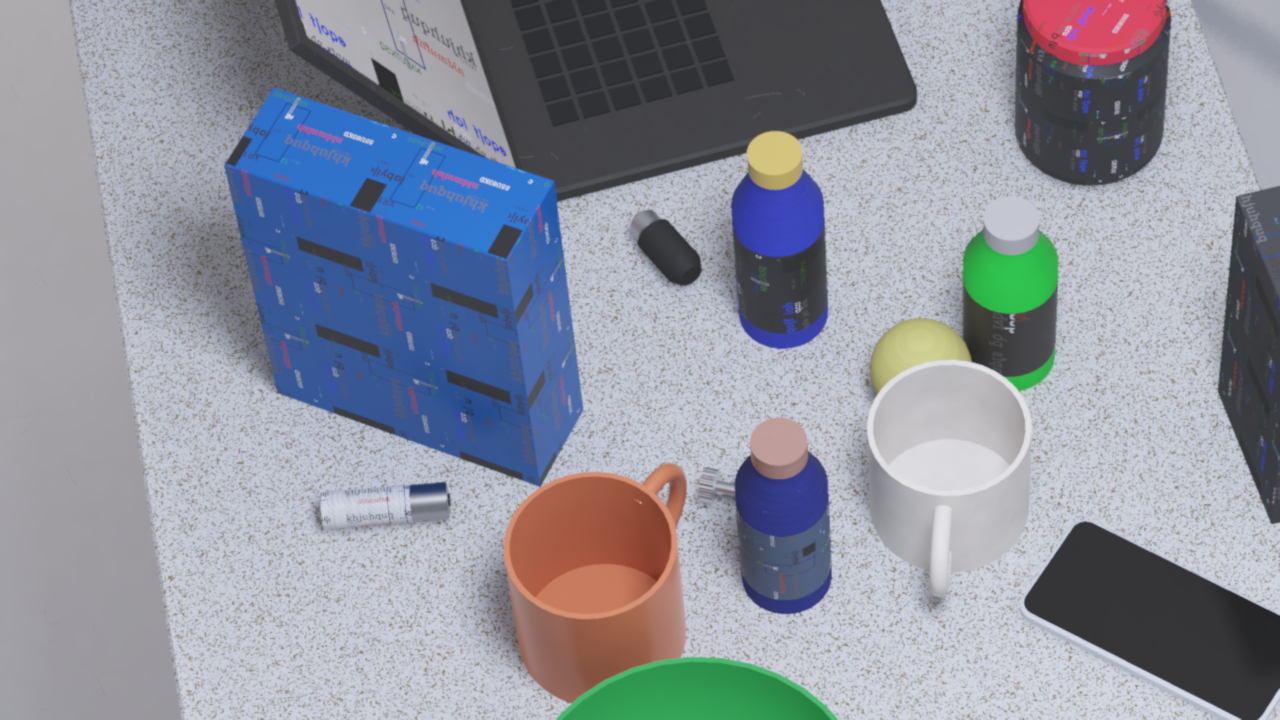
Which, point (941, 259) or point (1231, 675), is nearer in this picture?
point (1231, 675)

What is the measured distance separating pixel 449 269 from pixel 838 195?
0.331m

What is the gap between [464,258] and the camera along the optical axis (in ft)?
7.012

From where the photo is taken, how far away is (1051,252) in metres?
2.247

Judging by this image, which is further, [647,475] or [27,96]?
[27,96]

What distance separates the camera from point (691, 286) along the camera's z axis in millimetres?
2368

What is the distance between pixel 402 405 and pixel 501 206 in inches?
7.54

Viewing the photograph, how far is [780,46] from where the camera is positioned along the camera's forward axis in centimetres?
245.0

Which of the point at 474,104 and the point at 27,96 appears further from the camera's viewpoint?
the point at 27,96

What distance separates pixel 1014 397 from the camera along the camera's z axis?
2221 millimetres

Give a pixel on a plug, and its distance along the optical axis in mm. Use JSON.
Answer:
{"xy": [666, 248], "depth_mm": 2357}

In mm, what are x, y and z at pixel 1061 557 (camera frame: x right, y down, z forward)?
(229, 107, 2239)

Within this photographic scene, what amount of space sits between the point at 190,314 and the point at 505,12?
0.898 feet

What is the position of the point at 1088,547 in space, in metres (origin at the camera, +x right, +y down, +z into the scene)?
(0.244, 0.102, 2.242)

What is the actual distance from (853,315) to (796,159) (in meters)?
0.151

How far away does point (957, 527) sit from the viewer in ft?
7.251

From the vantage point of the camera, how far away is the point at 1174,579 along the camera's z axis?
2.227 meters

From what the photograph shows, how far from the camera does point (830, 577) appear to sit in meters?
2.242
